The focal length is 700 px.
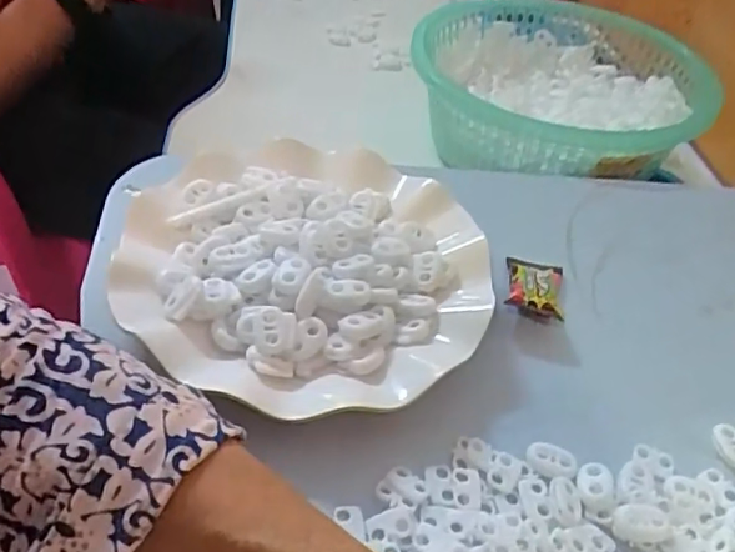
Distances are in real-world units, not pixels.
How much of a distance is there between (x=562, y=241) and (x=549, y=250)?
0.01 meters

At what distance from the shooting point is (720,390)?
1.192ft

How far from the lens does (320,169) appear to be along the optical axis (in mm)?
407

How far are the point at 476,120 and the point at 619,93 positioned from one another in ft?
0.54

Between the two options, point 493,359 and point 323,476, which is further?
point 493,359

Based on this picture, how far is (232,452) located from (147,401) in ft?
0.11

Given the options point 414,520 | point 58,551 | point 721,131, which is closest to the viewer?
point 58,551

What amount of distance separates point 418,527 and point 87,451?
0.429 feet

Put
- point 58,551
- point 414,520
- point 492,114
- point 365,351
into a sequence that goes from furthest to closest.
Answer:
point 492,114 → point 365,351 → point 414,520 → point 58,551

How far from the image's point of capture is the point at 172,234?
1.186 ft

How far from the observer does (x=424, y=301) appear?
0.35 metres

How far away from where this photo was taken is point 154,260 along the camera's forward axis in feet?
1.13

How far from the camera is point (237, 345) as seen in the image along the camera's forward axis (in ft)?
1.04

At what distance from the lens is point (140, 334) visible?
0.31m

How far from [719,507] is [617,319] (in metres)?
0.11

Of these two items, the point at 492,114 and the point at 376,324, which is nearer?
the point at 376,324

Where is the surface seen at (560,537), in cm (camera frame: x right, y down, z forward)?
(7.8, 10.5, 28.3)

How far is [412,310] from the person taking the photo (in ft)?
1.14

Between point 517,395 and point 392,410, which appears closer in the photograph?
point 392,410

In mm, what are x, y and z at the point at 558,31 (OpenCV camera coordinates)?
(177, -227, 655)

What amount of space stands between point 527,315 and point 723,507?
4.90 inches

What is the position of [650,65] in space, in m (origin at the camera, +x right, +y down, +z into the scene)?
(0.250, -0.186, 0.623)

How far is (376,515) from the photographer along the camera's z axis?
28.2 cm
